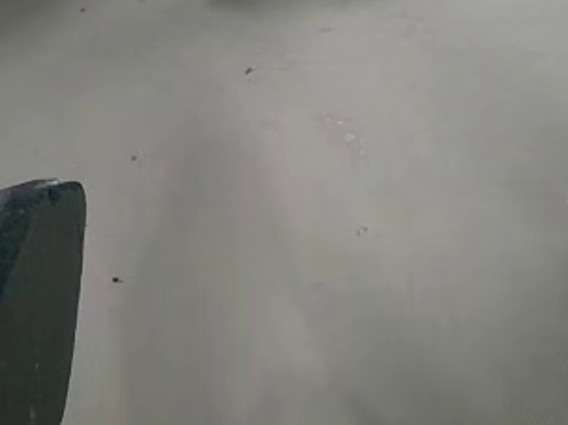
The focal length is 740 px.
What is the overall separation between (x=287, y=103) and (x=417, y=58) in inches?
1.14

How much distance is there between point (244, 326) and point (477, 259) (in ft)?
0.127

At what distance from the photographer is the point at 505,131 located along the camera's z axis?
13.5 centimetres

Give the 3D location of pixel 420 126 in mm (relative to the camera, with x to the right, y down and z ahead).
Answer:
(26, -17, 142)

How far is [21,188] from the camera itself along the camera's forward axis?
84 mm

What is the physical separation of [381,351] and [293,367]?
1.4cm

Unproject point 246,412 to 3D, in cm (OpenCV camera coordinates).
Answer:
(-0.6, 3.0, 11.3)

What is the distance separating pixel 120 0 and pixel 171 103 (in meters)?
0.051

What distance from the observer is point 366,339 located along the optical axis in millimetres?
116

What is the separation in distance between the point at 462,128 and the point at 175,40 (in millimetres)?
78

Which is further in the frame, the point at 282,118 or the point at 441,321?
the point at 282,118

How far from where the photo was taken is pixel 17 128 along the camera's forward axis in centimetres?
17.3

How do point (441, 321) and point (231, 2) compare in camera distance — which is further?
point (231, 2)

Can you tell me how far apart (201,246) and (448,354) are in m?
0.049

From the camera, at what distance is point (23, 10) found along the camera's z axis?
0.680 ft

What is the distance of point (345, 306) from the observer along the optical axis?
0.395 ft

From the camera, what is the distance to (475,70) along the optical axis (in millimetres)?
148

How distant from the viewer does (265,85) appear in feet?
0.528

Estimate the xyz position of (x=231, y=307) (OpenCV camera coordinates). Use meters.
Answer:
(-0.009, 0.016, 0.125)

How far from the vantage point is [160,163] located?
6.03 inches

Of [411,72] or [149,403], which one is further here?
[411,72]
